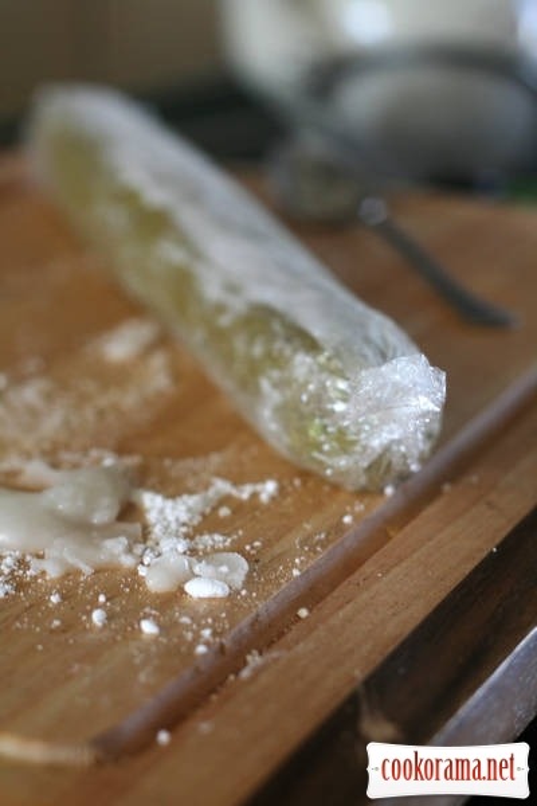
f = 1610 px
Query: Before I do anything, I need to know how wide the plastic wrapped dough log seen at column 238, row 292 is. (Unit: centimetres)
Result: 5.1 centimetres
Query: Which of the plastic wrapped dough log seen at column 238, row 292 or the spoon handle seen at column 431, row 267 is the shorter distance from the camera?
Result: the plastic wrapped dough log
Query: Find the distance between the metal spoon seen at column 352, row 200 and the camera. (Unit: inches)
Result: 28.1 inches
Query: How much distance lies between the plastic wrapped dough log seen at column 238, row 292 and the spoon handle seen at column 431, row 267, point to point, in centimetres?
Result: 12.2 centimetres
